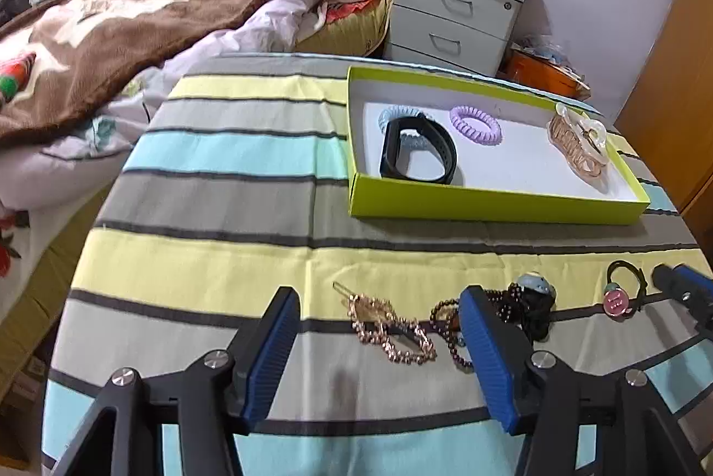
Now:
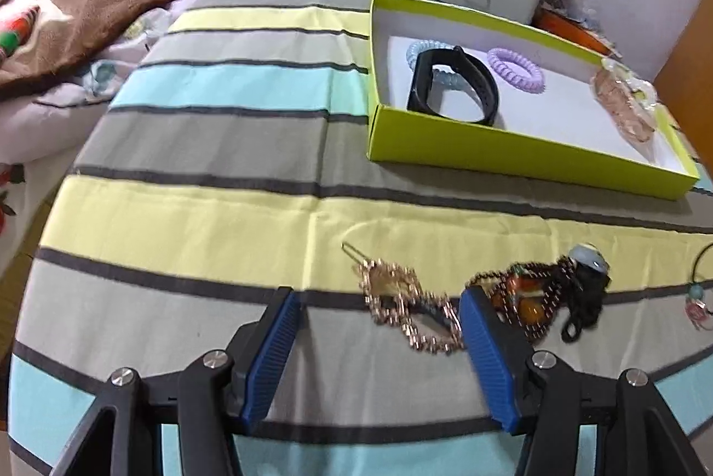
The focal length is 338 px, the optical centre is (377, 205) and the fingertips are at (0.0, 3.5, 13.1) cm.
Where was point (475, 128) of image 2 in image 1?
[435, 187]
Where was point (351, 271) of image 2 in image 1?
[340, 304]
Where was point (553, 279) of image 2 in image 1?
[505, 302]
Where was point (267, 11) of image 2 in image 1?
[256, 80]
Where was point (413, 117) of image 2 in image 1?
[383, 182]
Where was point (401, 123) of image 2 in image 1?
[374, 186]
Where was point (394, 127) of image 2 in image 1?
[368, 190]
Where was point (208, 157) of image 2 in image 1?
[219, 216]
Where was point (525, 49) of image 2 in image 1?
[485, 104]
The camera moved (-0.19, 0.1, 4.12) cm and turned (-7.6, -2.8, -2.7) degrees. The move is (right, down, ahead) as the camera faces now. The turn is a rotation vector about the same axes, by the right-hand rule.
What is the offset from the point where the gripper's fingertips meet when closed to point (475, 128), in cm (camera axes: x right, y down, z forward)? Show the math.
Same point in image 1: (435, 187)
Lens distortion: too large to triangulate
Depth ~ 14.8 cm
Right of the camera ~ 4.5 cm
Down from the camera ~ -3.6 cm
Offset = (right, down, depth) - fingertips = (4.5, -3.6, 14.8) - (0.0, 3.5, 13.1) = (4.5, -7.1, 1.7) cm
Is that point where the fingertips would close? no
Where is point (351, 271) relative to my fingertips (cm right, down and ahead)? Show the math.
Same point in image 1: (340, 304)
Lens distortion: too large to triangulate
Depth ~ 13.4 cm
Right of the camera = (x - centre x) * depth / focal length = (351 - 377) * 13.4 / 338 = -1.0 cm
Down from the camera = (y - centre y) * depth / focal length = (271 - 205) * 13.4 / 338 = 2.6 cm
Offset = (right, down, depth) - fingertips = (-1.0, 2.6, 13.4) - (0.0, 3.5, 13.1) = (-1.0, -0.9, 0.3) cm
Is that point where the fingertips would close? maybe
